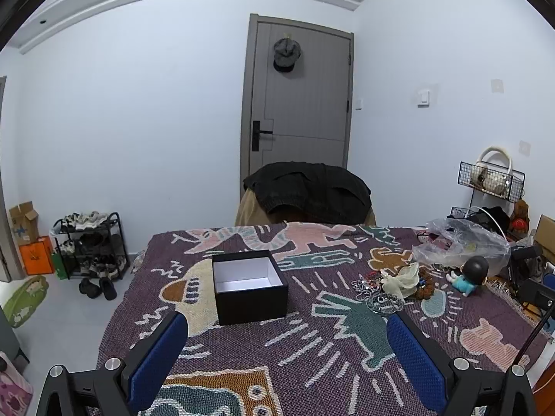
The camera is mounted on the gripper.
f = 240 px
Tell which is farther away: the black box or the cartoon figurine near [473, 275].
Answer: cartoon figurine
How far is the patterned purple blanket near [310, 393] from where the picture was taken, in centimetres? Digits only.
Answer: 23.0
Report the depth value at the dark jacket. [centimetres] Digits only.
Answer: 85.9
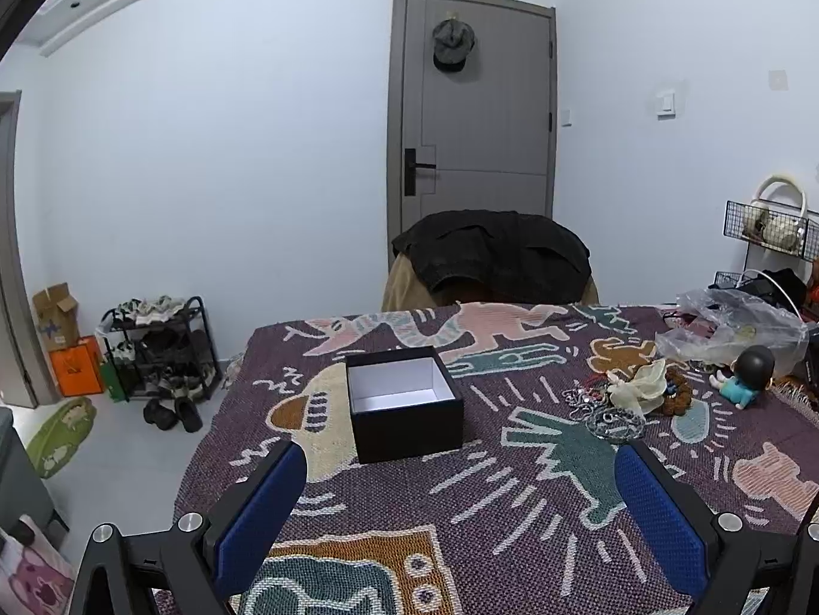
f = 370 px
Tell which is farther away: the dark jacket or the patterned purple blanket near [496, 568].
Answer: dark jacket
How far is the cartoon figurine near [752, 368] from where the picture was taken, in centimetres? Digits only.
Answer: 37.0
